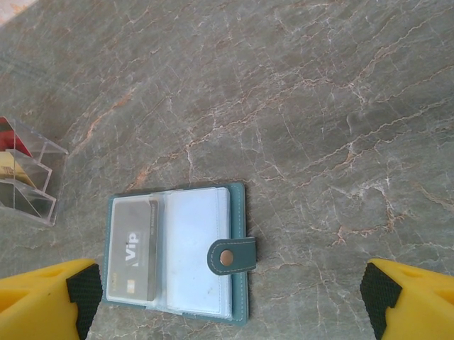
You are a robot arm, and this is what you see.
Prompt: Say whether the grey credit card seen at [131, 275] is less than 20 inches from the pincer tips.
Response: yes

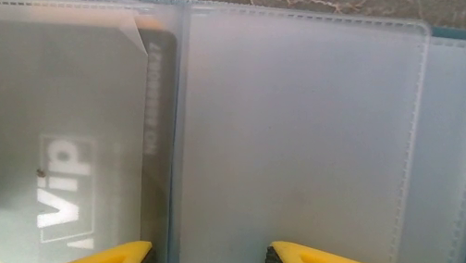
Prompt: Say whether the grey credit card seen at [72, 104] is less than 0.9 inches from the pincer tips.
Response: no

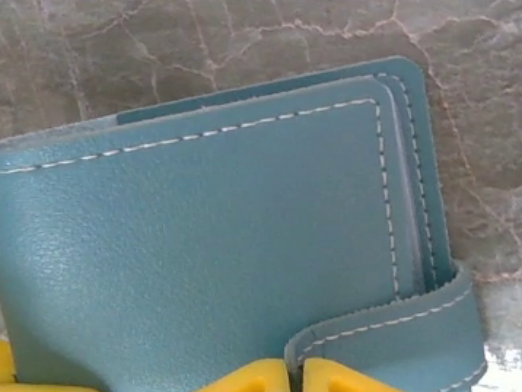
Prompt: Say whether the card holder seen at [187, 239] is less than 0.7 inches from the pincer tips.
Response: no

